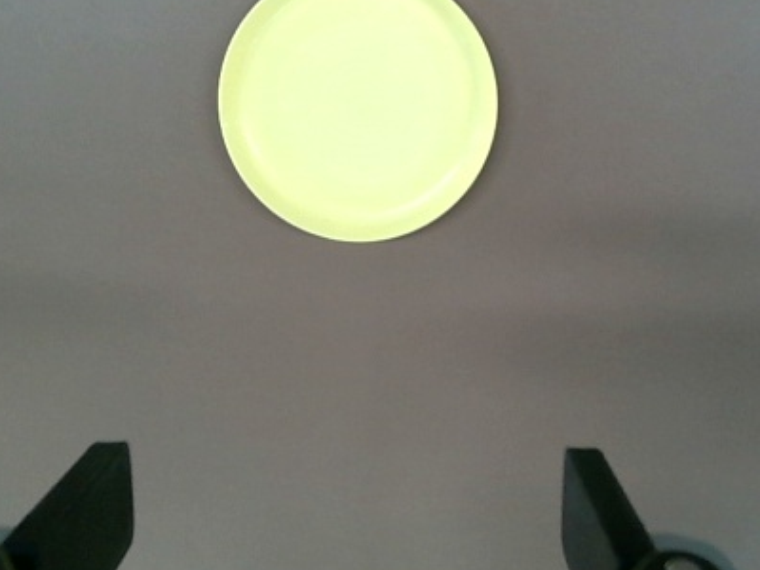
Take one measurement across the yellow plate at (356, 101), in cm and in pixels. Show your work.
Real size ≈ 18.9 cm
Opposite edges: (217, 102), (498, 102)
Size in pixels = 498 − 217 = 281 px
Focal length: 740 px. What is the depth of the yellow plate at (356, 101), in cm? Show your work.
Distance = focal length × real size / size in pixels = 740 × 18.9 / 281 = 49.8 cm
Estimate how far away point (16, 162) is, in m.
0.521
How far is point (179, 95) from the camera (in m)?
0.509
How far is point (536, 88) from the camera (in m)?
0.502
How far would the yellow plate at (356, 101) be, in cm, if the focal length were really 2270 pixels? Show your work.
Distance = focal length × real size / size in pixels = 2270 × 18.9 / 281 = 152.7 cm
